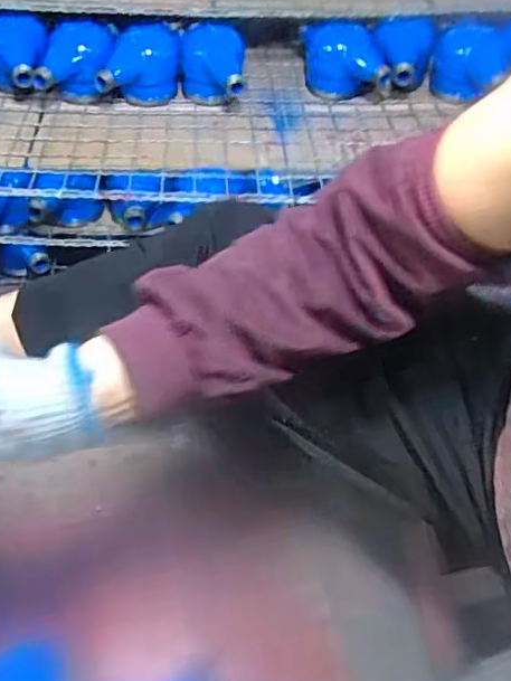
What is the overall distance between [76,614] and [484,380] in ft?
1.508

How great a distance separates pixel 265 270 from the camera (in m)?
0.376

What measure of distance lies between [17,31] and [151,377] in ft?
1.943

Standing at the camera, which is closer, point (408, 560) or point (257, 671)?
point (257, 671)

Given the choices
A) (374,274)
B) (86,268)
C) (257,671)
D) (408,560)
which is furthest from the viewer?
(408,560)

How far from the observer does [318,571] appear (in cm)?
76.1

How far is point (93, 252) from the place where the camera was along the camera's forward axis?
0.762 metres

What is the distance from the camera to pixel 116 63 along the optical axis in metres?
0.740

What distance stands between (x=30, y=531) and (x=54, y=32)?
578 millimetres

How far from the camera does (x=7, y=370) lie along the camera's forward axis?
1.146 ft

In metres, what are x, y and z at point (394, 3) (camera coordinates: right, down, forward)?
(0.173, -0.421, 0.792)

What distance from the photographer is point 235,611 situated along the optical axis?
71.9cm

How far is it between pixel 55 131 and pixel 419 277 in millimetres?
532

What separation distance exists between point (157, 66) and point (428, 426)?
520mm

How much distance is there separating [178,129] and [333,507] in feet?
1.594

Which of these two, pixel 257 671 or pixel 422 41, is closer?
pixel 257 671

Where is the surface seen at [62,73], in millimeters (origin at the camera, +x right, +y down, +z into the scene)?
(-230, -319, 732)

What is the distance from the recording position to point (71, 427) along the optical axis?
0.347 meters

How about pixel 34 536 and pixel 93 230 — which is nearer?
pixel 34 536

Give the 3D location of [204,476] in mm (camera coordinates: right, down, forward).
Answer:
(-63, 160, 795)

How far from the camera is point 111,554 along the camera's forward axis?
0.717 m

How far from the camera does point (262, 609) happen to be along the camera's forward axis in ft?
2.382

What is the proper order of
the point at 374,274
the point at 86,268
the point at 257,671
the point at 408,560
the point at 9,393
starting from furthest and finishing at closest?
the point at 408,560, the point at 257,671, the point at 86,268, the point at 374,274, the point at 9,393
